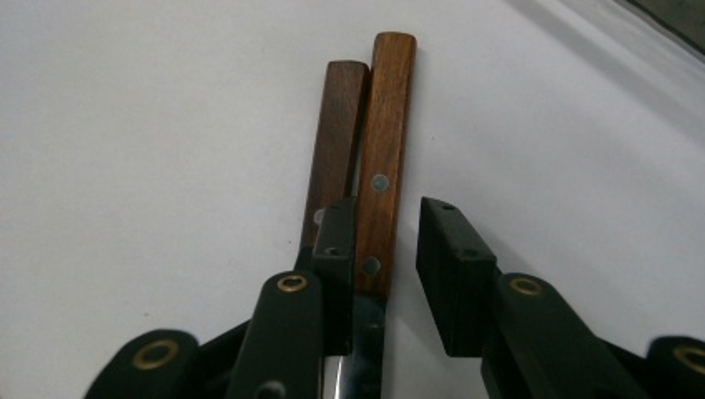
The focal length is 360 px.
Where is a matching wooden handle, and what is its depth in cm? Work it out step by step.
Location: (394, 45)
Endpoints: (362, 162), (401, 166)
Size in pixels = √((401 - 362)² + (166 - 162)²) = 39 px
Physical size ≈ 1.4 cm
Distance from the camera = focal length × physical size / size in pixels = 360 × 1.4 / 39 = 12.9 cm
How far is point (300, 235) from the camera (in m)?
0.127
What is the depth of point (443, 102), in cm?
13.7
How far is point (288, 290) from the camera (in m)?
0.066
